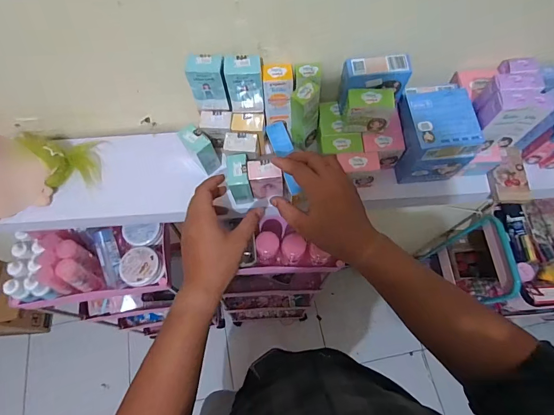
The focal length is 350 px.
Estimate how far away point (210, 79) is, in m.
0.474
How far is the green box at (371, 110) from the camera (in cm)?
49.7
